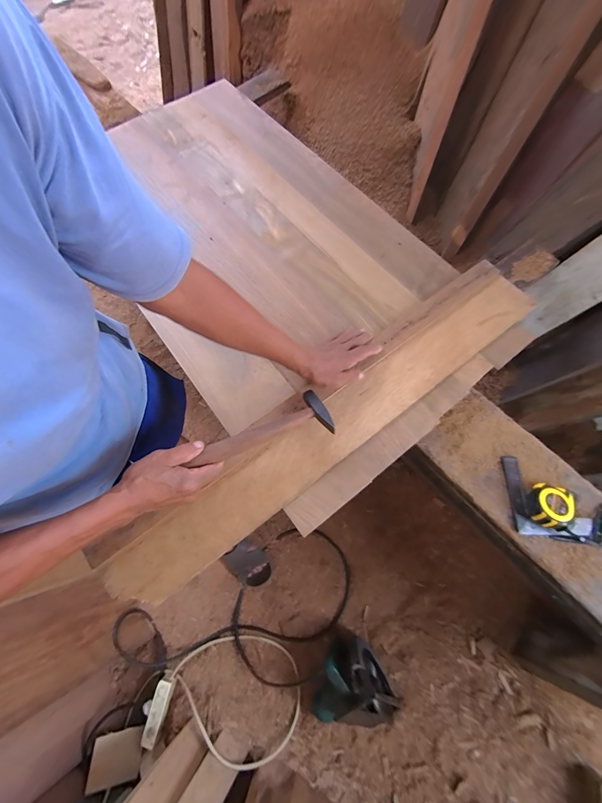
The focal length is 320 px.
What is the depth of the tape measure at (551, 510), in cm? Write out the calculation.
Edge pixels: (527, 507), (575, 507)
Real span ≈ 8.0 cm
Apparent span = 575 - 527 = 48 px
Depth = focal length * real span / apparent span = 320 * 8.0 / 48 = 53.3 cm
